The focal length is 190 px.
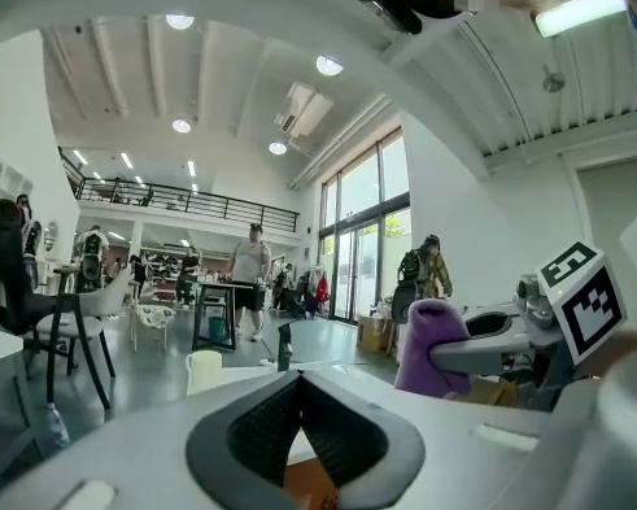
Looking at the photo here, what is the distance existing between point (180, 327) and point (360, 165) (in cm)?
567.8

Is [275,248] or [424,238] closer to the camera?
[424,238]

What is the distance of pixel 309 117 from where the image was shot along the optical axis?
186.02 inches

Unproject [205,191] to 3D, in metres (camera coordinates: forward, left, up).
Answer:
(5.745, 3.654, 2.172)

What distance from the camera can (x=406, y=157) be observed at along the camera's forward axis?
3.453 m

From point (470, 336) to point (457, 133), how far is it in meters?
2.361

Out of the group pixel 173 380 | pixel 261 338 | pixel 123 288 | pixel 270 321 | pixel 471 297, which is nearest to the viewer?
pixel 123 288

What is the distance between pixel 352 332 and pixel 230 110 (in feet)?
22.860

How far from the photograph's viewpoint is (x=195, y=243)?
18.802 feet

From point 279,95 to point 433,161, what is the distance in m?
4.173

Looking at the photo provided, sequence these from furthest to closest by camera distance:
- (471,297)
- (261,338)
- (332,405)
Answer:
(261,338) → (471,297) → (332,405)

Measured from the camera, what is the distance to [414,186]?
3257 millimetres

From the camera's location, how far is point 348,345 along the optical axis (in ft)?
9.829

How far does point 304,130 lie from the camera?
517.8cm

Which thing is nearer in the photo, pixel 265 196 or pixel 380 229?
pixel 380 229

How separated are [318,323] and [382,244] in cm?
237.3

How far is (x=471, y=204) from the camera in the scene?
237.6cm

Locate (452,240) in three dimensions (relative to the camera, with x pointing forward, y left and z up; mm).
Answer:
(2582, -1925, 236)

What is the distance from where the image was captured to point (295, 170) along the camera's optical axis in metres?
6.875

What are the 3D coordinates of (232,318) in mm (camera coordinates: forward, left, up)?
(2048, 986, -728)

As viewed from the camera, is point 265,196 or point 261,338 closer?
point 261,338

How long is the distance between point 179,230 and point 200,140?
119.06 inches

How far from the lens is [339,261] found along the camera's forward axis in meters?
5.491
